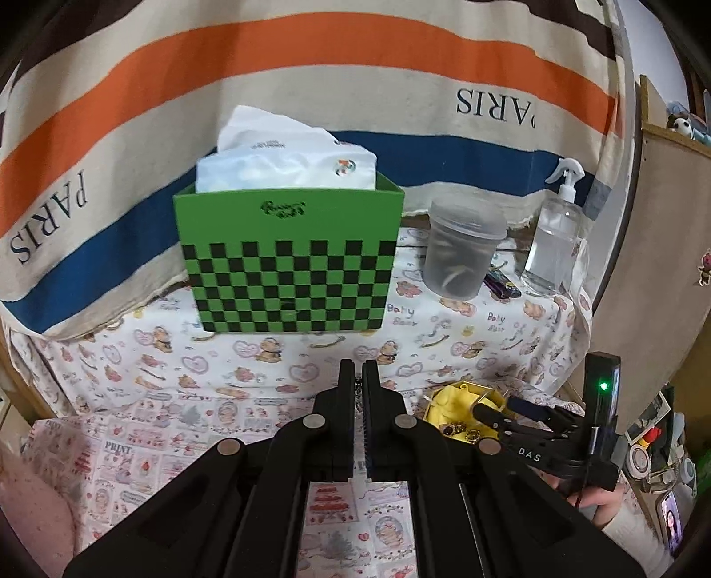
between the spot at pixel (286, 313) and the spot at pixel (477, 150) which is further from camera The spot at pixel (477, 150)
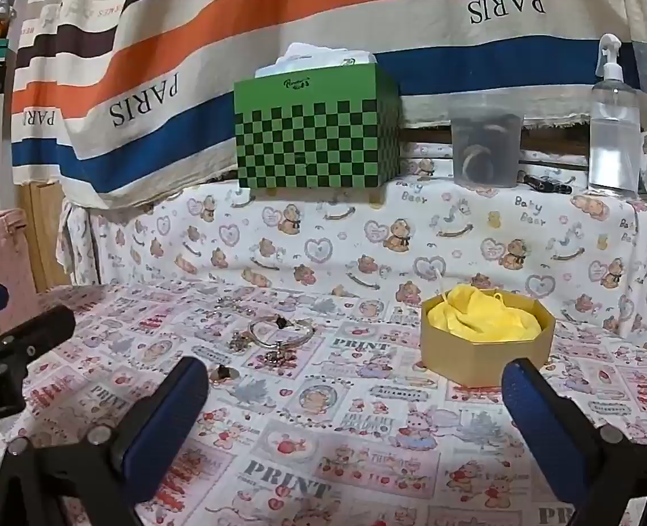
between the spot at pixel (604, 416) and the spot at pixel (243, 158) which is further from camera The spot at pixel (243, 158)
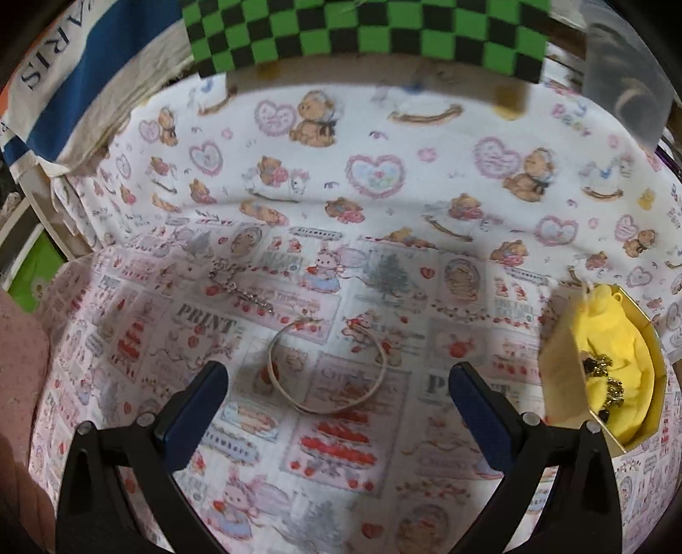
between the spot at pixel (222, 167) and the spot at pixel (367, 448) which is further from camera The spot at pixel (222, 167)
